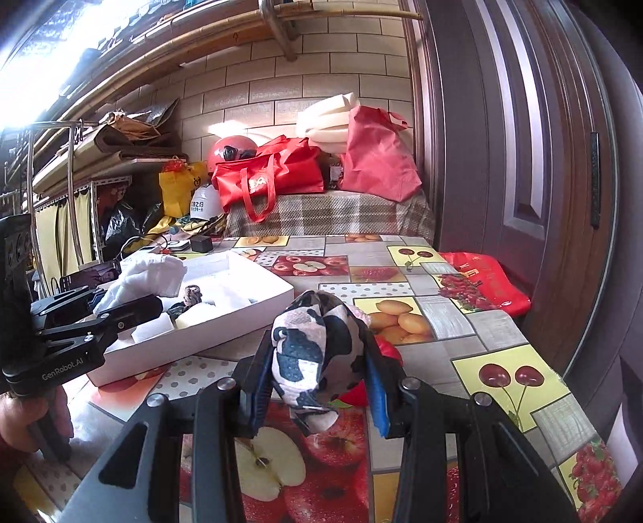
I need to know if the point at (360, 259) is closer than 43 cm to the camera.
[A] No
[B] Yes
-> [A] No
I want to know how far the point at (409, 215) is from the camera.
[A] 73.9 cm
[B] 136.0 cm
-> [A] 73.9 cm
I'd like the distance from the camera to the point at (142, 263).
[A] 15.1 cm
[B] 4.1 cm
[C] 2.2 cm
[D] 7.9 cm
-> [A] 15.1 cm
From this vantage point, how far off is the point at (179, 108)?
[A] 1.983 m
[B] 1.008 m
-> [B] 1.008 m
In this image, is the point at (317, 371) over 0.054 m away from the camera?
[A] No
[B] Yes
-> [B] Yes
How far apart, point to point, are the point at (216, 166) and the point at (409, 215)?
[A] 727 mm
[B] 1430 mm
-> [A] 727 mm
